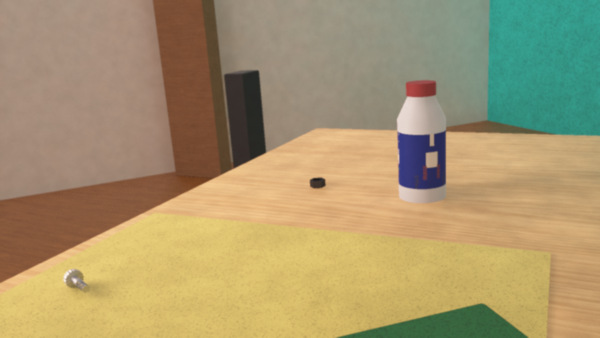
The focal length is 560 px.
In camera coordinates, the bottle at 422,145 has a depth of 56.0 centimeters.
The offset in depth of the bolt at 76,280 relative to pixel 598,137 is -35.8 centimeters.
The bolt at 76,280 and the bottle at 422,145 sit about 34.0 centimeters from each other.
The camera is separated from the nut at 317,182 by 64.9 centimeters.
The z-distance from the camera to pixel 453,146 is 79.8 centimeters.
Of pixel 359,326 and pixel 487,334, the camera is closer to pixel 487,334.
